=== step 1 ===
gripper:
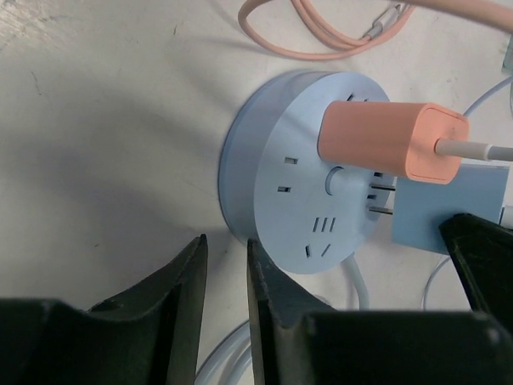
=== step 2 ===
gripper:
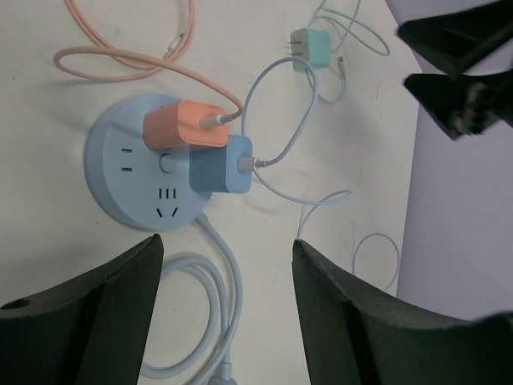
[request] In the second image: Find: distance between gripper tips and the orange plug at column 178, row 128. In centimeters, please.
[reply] 9.0
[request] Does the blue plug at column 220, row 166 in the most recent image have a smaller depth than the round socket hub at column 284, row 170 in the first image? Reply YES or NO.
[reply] NO.
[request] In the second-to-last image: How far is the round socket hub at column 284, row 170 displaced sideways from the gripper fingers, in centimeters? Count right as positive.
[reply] 2.5
